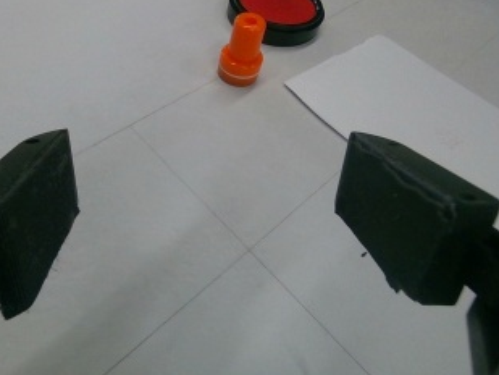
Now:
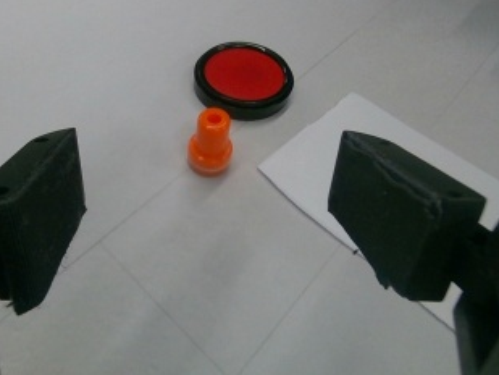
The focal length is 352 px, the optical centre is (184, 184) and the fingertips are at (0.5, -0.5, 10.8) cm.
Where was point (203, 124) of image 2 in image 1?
[240, 24]
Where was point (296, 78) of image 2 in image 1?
[326, 13]
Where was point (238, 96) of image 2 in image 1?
[269, 19]
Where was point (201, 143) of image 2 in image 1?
[234, 47]
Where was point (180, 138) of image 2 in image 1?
[211, 52]
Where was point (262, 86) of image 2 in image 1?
[292, 14]
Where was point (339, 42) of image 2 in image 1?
out of view
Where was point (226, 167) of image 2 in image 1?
[255, 78]
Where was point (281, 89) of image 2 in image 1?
[312, 19]
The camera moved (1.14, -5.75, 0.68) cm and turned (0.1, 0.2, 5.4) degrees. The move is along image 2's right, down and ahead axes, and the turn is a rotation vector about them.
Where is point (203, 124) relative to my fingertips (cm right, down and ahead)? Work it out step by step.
In image 1: (240, 24)
Lens distortion: small
With the camera's turn undone = (240, 24) rotated by (-0.1, -0.2, -5.4) degrees = (223, 20)
Parallax in y = 20 - 124 = -104 px
Pixels from centre = 20 - 184 = -164 px
Depth = (focal length * move down - pixels from centre * move ahead) / parallax = (352 * (-5.75) - (-164) * 0.68) / (-104) = (-2024 - (-111.52)) / (-104) = -1912.48 / (-104) = 18.4 cm
Right of the camera = (x - centre x) * depth / focal length = (203 - 184) * 18.4 / 352 = 1.0 cm
Down from the camera = (y - centre y) * depth / focal length = (124 - 184) * 18.4 / 352 = -3.1 cm
Offset = (right, down, depth) - fingertips = (1.0, -3.1, 18.4) - (0.5, -0.5, 10.8) = (0.5, -2.6, 7.6) cm
Would the fingertips close on that exact spot? no
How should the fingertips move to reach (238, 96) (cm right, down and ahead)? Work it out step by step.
In image 1: (269, 19)
Lens distortion: small
With the camera's turn undone = (269, 19) rotated by (-0.1, -0.2, -5.4) degrees = (252, 13)
Parallax in y = 13 - 96 = -83 px
Pixels from centre = 13 - 184 = -171 px
Depth = (focal length * move down - pixels from centre * move ahead) / parallax = (352 * (-5.75) - (-171) * 0.68) / (-83) = (-2024 - (-116.28)) / (-83) = -1907.72 / (-83) = 23.0 cm
Right of the camera = (x - centre x) * depth / focal length = (238 - 184) * 23.0 / 352 = 3.5 cm
Down from the camera = (y - centre y) * depth / focal length = (96 - 184) * 23.0 / 352 = -5.8 cm
Offset = (right, down, depth) - fingertips = (3.5, -5.8, 23.0) - (0.5, -0.5, 10.8) = (3.0, -5.3, 12.2) cm
Would the fingertips close on that exact spot? no
